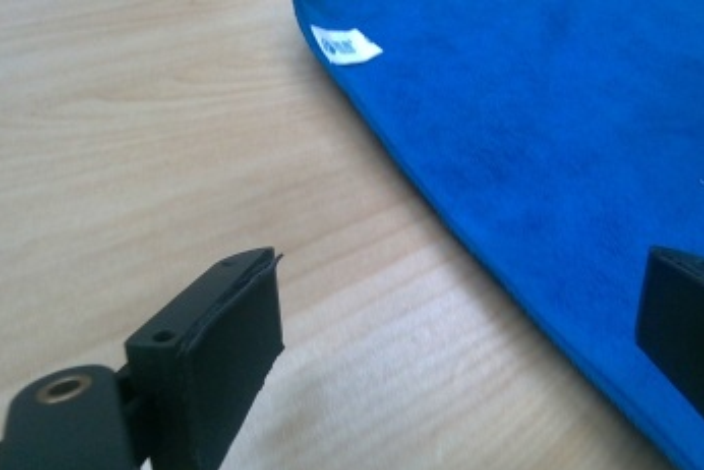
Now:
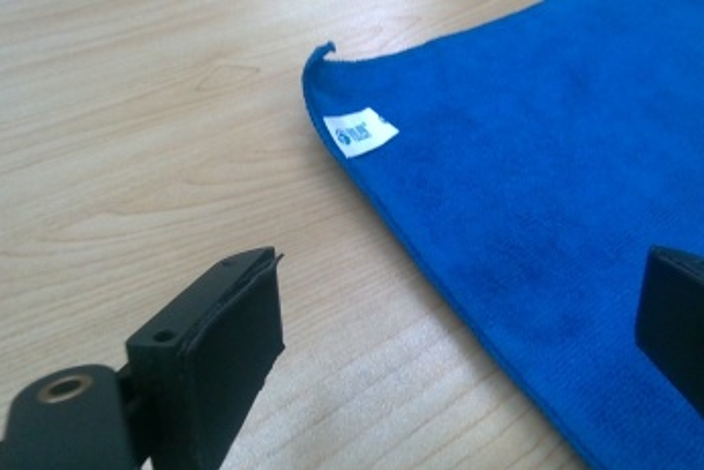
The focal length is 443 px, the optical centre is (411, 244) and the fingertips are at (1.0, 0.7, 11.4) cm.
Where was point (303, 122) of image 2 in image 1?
[291, 37]
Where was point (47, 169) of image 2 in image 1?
[41, 57]
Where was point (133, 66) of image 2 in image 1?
out of view
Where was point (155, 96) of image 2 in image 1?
[150, 6]
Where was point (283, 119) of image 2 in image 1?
[273, 34]
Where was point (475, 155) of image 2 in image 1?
[454, 76]
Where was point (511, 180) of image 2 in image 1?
[487, 97]
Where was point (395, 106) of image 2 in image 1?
[382, 29]
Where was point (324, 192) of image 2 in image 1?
[309, 96]
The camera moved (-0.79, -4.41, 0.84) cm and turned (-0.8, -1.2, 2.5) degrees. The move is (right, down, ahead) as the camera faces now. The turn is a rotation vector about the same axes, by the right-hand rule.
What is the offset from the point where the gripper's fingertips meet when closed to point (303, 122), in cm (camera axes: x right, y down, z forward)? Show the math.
Match in image 1: (291, 37)
Lens distortion: small
With the camera's turn undone = (291, 37) rotated by (0.8, 1.2, -2.5) degrees = (291, 36)
Shift in y = 36 - 122 = -86 px
Pixels from centre = 36 - 244 = -208 px
Depth = (focal length · move down - pixels from centre · move ahead) / shift = (443 · (-4.41) - (-208) · 0.84) / (-86) = (-1953.63 - (-174.72)) / (-86) = -1778.91 / (-86) = 20.7 cm
Right of the camera = (x - centre x) · depth / focal length = (303 - 411) · 20.7 / 443 = -5.0 cm
Down from the camera = (y - centre y) · depth / focal length = (122 - 244) · 20.7 / 443 = -5.7 cm
From the fingertips = (right, down, depth) - fingertips = (-5.0, -5.7, 20.7) - (1.0, 0.7, 11.4) = (-6.0, -6.4, 9.3) cm
If I closed now, would that point be between the fingertips? no
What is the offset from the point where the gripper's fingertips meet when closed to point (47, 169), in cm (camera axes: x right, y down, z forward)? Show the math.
Match in image 1: (41, 57)
Lens distortion: small
With the camera's turn undone = (41, 57) rotated by (0.8, 1.2, -2.5) degrees = (47, 69)
Shift in y = 69 - 169 = -100 px
Pixels from centre = 69 - 244 = -175 px
Depth = (focal length · move down - pixels from centre · move ahead) / shift = (443 · (-4.41) - (-175) · 0.84) / (-100) = (-1953.63 - (-147)) / (-100) = -1806.63 / (-100) = 18.1 cm
Right of the camera ≈ -15.1 cm
Down from the camera ≈ -3.1 cm
From the fingertips = (right, down, depth) - fingertips = (-15.1, -3.1, 18.1) - (1.0, 0.7, 11.4) = (-16.1, -3.8, 6.7) cm
If I closed now, would that point be between the fingertips? no
